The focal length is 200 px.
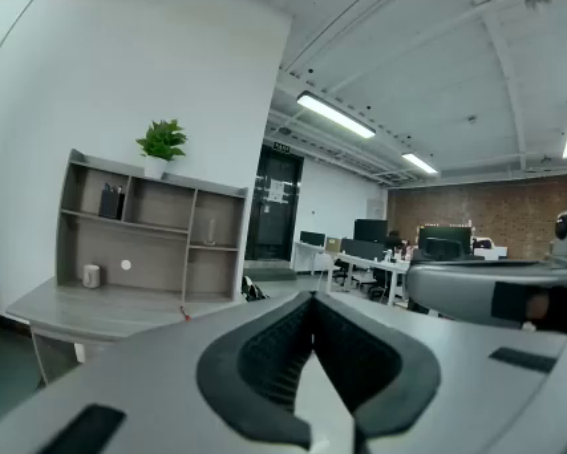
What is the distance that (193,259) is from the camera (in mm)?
1053

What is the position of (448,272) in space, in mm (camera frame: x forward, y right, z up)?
(90, 90, -29)

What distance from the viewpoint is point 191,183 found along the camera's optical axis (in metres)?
0.998

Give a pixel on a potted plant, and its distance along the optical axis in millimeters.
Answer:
[161,138], 775 millimeters

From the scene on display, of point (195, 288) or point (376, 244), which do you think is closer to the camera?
point (195, 288)

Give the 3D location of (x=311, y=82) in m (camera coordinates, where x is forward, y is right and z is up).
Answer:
(2.024, 0.298, 1.743)

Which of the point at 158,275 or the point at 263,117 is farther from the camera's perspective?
the point at 263,117

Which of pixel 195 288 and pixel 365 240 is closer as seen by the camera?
pixel 195 288

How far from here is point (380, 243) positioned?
8.061 feet

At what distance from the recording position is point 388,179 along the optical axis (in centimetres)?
497.5

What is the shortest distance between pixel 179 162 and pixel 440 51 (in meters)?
2.299

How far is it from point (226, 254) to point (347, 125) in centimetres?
199.6

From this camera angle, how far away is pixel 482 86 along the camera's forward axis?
1.188m

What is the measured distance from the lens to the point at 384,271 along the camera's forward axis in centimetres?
298.6

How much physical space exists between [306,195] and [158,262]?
3.607 metres

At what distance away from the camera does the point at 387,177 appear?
491.0cm

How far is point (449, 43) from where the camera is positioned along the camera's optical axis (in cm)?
90.9

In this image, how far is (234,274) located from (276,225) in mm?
3132
